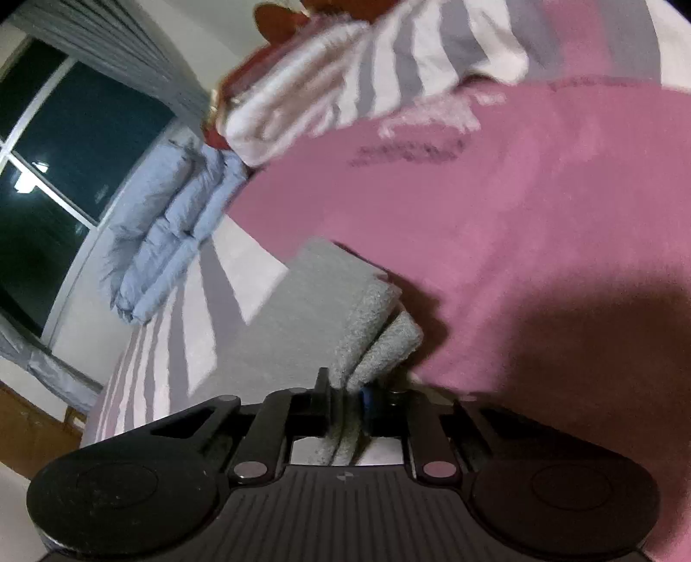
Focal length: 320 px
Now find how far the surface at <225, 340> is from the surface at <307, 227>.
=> about 134 millimetres
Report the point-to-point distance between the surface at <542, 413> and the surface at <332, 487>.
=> about 77 millimetres
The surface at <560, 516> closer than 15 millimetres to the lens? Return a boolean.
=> false
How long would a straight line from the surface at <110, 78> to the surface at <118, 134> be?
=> about 357 millimetres
